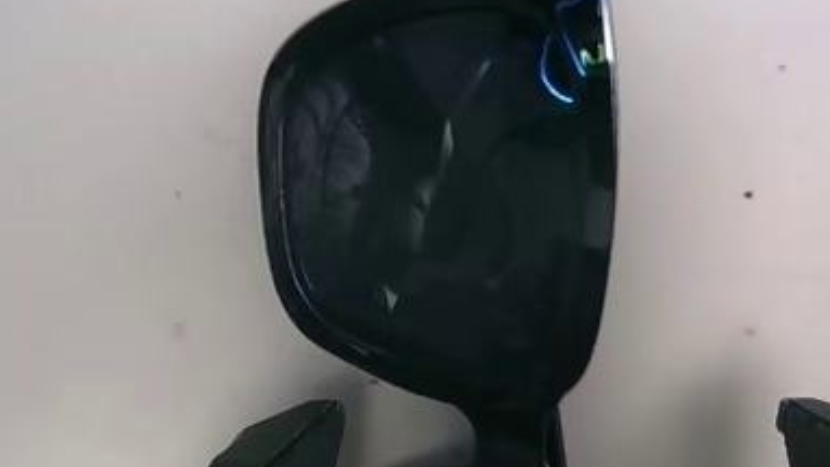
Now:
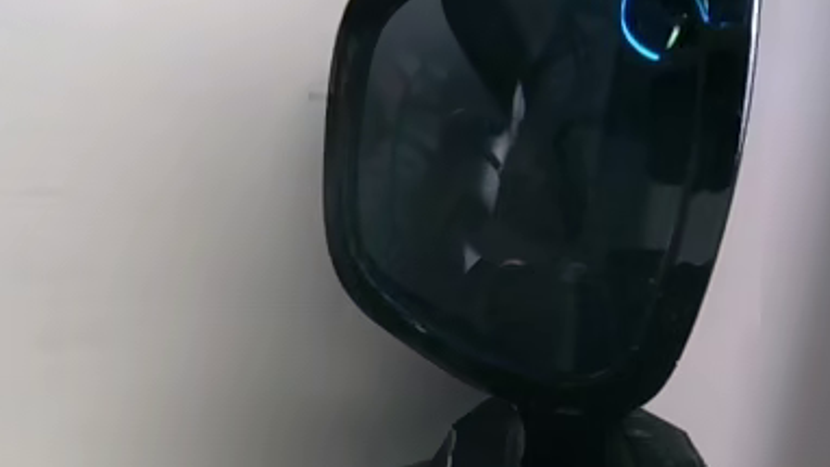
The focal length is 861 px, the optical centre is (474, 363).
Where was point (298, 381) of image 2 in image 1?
out of view
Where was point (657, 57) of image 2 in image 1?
moved
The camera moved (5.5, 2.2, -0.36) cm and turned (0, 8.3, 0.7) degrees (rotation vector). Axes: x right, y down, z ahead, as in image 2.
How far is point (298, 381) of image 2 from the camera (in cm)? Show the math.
Match in image 1: out of view, so can't triangulate
Depth ≈ 18.2 cm
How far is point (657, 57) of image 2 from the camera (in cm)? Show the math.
Match in image 1: it moved, so can't triangulate
Depth ≈ 10.4 cm
